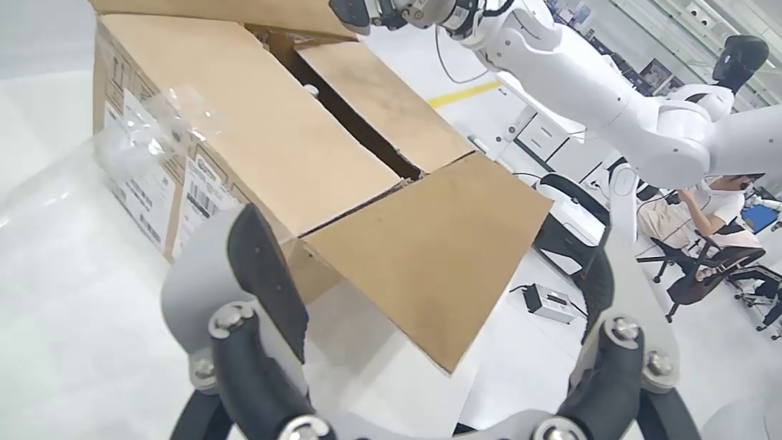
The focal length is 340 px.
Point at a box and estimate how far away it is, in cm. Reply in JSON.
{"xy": [388, 201], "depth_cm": 27.7}
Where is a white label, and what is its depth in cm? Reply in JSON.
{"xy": [206, 196], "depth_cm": 23.6}
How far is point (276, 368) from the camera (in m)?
0.08
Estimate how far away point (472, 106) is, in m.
3.38
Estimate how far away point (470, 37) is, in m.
0.42
